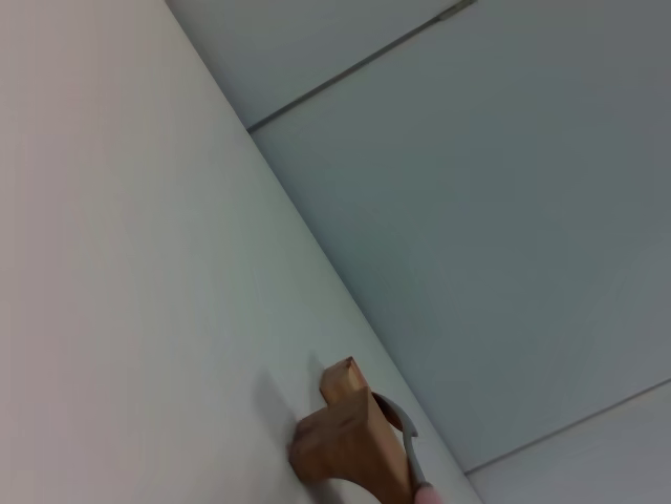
The point at [417, 221] or the point at [124, 127], which one's closer?

point at [124, 127]

What's the camera's distance to the point at [432, 480] in mm? Digits only.

451

delta depth the point at [64, 36] vs the point at [76, 252] in mm? Digits only.

65

Is the gap between the camera and the point at [642, 111] smaller than 1000 mm?

Yep.

the depth at the point at [636, 230] in mm? Digits only.

527

Now find how far the point at [76, 252] is from the point at [417, 221]. [mm] Digits only.

388

